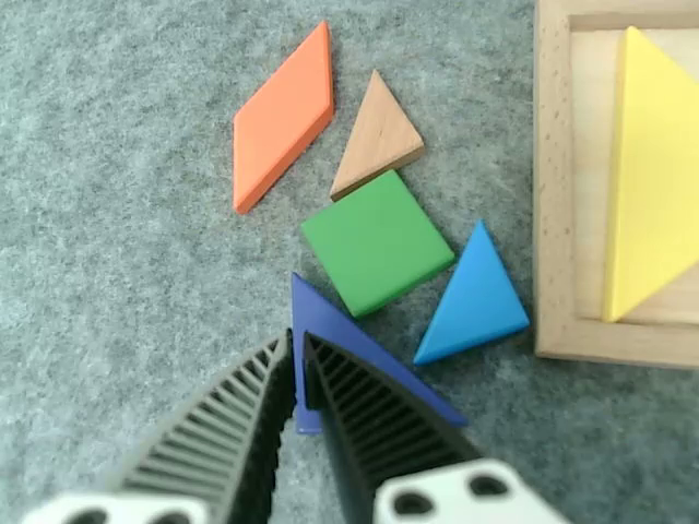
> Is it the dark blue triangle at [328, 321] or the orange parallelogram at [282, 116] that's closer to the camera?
the dark blue triangle
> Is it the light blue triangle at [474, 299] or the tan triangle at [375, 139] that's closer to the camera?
the light blue triangle
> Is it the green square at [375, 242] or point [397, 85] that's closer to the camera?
the green square at [375, 242]
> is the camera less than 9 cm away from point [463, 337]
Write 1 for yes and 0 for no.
0
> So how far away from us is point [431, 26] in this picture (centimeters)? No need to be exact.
17 cm
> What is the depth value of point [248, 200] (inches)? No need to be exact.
6 in
